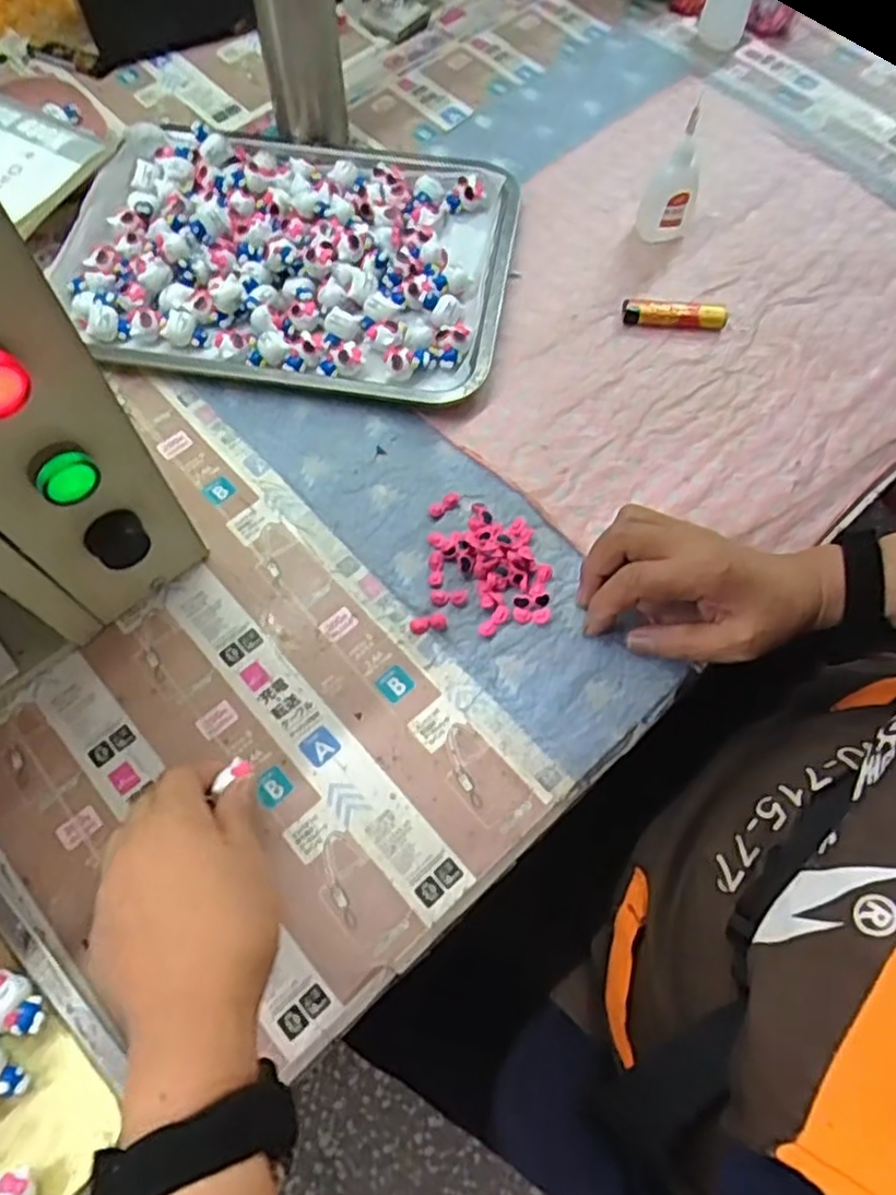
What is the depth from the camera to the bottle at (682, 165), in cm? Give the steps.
Opposite edges: (701, 97), (643, 242)
True size across the line of sight ≈ 12.4 cm
Apparent size = √((701 - 643)² + (242 - 97)²) = 156 px
Focal length ≈ 730 px
Depth = focal length · true size / apparent size = 730 · 12.4 / 156 = 58.0 cm
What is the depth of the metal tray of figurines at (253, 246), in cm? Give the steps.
Opposite edges: (64, 240), (505, 302)
True size across the line of sight ≈ 36.2 cm
Apparent size = √((505 - 64)² + (302 - 240)²) = 445 px
Depth = focal length · true size / apparent size = 730 · 36.2 / 445 = 59.4 cm
